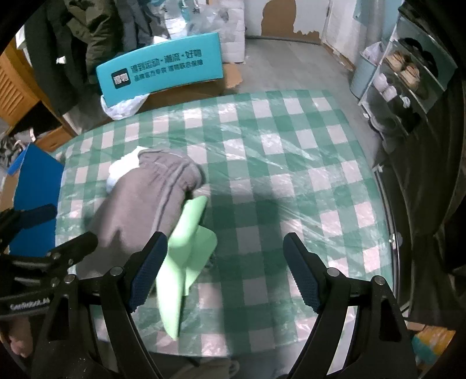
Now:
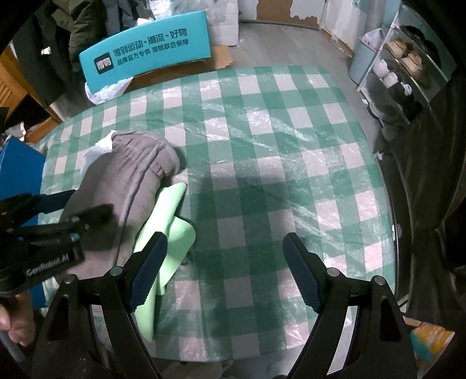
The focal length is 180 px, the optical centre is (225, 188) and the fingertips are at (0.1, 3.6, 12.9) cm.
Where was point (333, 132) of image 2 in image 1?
[335, 151]
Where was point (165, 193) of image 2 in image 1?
[189, 204]
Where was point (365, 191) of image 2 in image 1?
[363, 202]
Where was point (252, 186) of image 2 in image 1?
[266, 200]
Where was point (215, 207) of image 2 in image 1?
[235, 217]
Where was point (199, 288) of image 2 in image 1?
[221, 289]
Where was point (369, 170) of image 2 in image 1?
[366, 184]
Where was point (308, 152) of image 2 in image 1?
[313, 169]
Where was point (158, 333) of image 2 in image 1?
[181, 331]
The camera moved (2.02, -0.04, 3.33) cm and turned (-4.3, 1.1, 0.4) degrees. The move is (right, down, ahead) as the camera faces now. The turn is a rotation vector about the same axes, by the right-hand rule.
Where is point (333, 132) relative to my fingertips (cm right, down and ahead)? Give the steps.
Match in image 1: (335, 151)
Lens distortion: too large to triangulate
Depth: about 21.2 cm
Right of the camera: about 15.2 cm
Down from the camera: about -7.9 cm
Offset = (right, down, depth) - fingertips = (15.2, -7.9, 21.2) - (0.1, 3.6, 12.9) = (15.1, -11.5, 8.3) cm
Would closing now pinch that exact spot? no
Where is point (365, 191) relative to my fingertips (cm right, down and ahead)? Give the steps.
Match in image 1: (363, 202)
Lens distortion: too large to triangulate
Depth: about 18.3 cm
Right of the camera: about 18.4 cm
Down from the camera: about 0.4 cm
Offset = (right, down, depth) - fingertips = (18.4, 0.4, 18.3) - (0.1, 3.6, 12.9) = (18.3, -3.2, 5.4) cm
Would closing now pinch that exact spot? no
